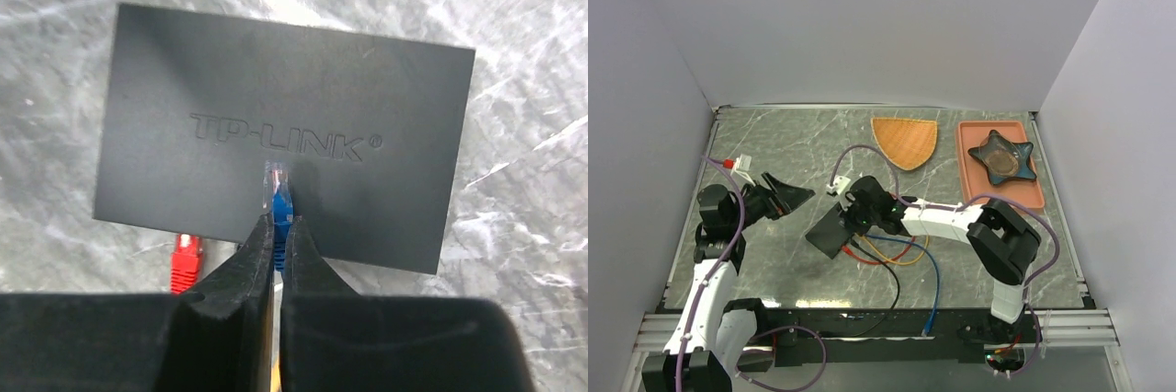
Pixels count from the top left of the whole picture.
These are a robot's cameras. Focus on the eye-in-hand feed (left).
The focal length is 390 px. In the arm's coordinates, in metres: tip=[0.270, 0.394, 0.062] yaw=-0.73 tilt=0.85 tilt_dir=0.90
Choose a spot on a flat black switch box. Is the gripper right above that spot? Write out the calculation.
Flat black switch box: at (171, 170)
Where the gripper would land: (293, 211)
Offset right in the picture ≈ -0.052 m
Offset up in the picture ≈ 0.021 m
Picture right, in the arm's axes = (cos(yaw), sin(yaw)) = (cos(-0.73), sin(-0.73)) = (0.745, -0.667)
Picture up, in the arm's axes = (-sin(yaw), cos(yaw)) = (0.667, 0.745)
Move = offset right * picture right + offset up * picture up = -0.052 * (0.745, -0.667) + 0.021 * (0.667, 0.745) = (-0.025, 0.050) m
Target = tip + move = (0.270, 0.394) + (-0.025, 0.050) = (0.245, 0.444) m
Distance to move = sqrt((-0.025)^2 + 0.050^2) = 0.056 m
Lined up (within 0.02 m)? 0.056 >= 0.02, so no
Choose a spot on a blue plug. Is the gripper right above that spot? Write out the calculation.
Blue plug: at (280, 204)
Where the gripper would land: (293, 211)
Offset right in the picture ≈ 0.000 m
Offset up in the picture ≈ 0.008 m
Picture right, in the arm's axes = (cos(yaw), sin(yaw)) = (cos(-0.73), sin(-0.73)) = (0.745, -0.667)
Picture up, in the arm's axes = (-sin(yaw), cos(yaw)) = (0.667, 0.745)
Move = offset right * picture right + offset up * picture up = 0.000 * (0.745, -0.667) + 0.008 * (0.667, 0.745) = (0.005, 0.006) m
Target = tip + move = (0.270, 0.394) + (0.005, 0.006) = (0.275, 0.400) m
Distance to move = sqrt(0.005^2 + 0.006^2) = 0.008 m
Lined up (within 0.02 m)? 0.008 < 0.02, so yes
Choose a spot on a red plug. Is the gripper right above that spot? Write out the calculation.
Red plug: at (183, 261)
Where the gripper would land: (293, 211)
Offset right in the picture ≈ -0.051 m
Offset up in the picture ≈ -0.023 m
Picture right, in the arm's axes = (cos(yaw), sin(yaw)) = (cos(-0.73), sin(-0.73)) = (0.745, -0.667)
Picture up, in the arm's axes = (-sin(yaw), cos(yaw)) = (0.667, 0.745)
Move = offset right * picture right + offset up * picture up = -0.051 * (0.745, -0.667) + (-0.023) * (0.667, 0.745) = (-0.053, 0.017) m
Target = tip + move = (0.270, 0.394) + (-0.053, 0.017) = (0.217, 0.411) m
Distance to move = sqrt((-0.053)^2 + 0.017^2) = 0.056 m
Lined up (within 0.02 m)? 0.056 >= 0.02, so no
